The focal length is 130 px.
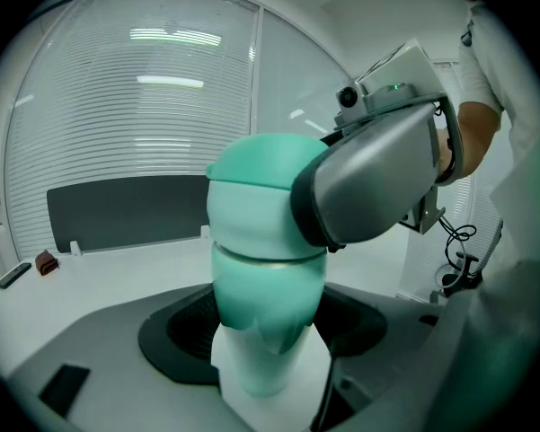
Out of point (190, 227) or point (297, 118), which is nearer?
point (190, 227)

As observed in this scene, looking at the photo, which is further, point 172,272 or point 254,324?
point 172,272

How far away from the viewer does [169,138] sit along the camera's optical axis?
1.322 feet

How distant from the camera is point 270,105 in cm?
61.6

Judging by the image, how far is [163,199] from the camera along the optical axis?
0.413 meters

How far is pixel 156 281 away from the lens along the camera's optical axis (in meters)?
0.247

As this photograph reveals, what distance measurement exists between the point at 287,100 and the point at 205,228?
2.753ft

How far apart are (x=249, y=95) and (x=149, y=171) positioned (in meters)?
0.569

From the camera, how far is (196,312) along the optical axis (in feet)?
0.176

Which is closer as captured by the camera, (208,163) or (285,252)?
(285,252)

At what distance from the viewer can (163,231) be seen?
43.2 cm

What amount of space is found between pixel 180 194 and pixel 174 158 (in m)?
0.143

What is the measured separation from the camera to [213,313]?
6.9 centimetres

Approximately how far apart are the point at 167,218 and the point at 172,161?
0.219 m

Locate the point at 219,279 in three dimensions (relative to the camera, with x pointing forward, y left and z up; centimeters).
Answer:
(6.0, 2.4, -3.1)

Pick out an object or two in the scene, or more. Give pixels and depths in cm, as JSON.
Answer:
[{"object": "teal bottle", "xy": [266, 288], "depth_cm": 5.0}]

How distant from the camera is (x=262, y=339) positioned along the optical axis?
0.060m

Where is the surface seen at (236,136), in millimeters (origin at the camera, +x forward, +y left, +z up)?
(558, 149, 364)
